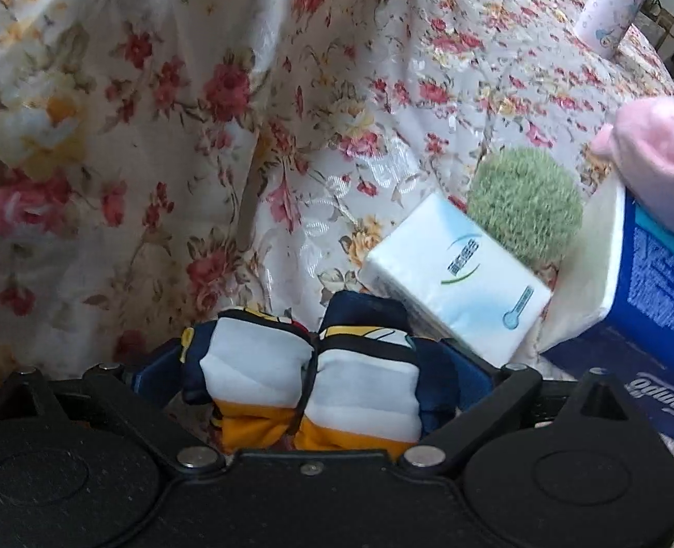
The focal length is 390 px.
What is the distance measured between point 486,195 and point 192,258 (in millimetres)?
123

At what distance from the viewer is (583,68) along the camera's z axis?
291 millimetres

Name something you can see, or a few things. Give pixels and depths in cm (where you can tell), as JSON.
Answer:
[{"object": "green pompom", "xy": [523, 204], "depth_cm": 14.5}, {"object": "bundled cloth", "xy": [309, 381], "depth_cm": 10.7}, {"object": "white tissue pack", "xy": [456, 277], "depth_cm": 14.5}, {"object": "flowered bedspread", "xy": [153, 121], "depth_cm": 10.7}, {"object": "blue tissue box", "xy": [660, 298]}]

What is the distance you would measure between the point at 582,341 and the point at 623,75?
384mm

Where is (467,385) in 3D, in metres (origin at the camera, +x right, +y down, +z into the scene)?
(0.039, 0.033, 0.107)

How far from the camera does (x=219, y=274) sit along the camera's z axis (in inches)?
6.00

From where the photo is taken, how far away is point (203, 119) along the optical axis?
0.419ft

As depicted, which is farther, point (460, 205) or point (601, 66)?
point (601, 66)

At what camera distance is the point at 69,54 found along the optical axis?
0.071 meters

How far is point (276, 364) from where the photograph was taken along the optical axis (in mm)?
105

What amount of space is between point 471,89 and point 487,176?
12.6 centimetres

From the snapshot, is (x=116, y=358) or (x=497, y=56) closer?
(x=116, y=358)

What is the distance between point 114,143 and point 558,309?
18.8 cm

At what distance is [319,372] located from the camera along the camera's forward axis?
10.4cm

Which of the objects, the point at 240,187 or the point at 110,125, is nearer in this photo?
the point at 110,125

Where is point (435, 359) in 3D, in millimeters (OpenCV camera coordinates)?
(29, 25, 111)

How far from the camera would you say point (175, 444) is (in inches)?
2.43

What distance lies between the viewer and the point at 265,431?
0.339 feet
